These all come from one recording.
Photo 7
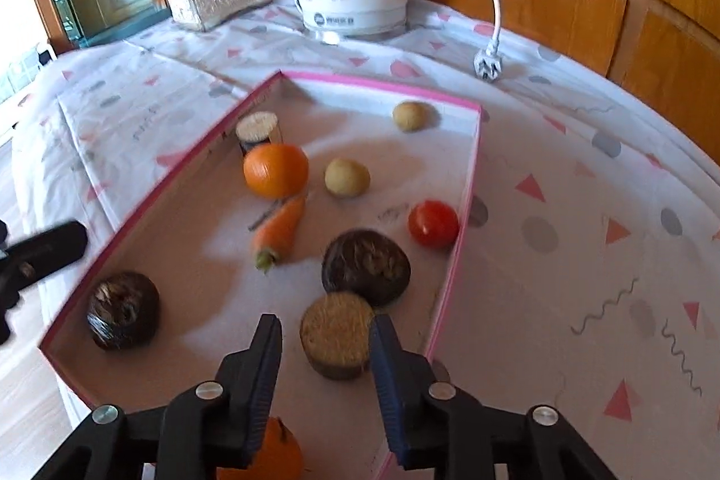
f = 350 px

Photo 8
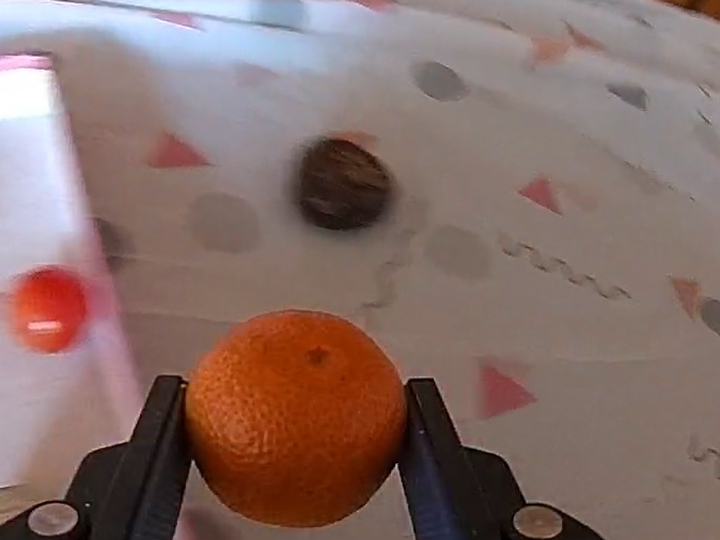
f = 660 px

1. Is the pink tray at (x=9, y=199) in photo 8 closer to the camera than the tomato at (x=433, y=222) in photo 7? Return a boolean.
false
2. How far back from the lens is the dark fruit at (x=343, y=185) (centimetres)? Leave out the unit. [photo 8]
26.5
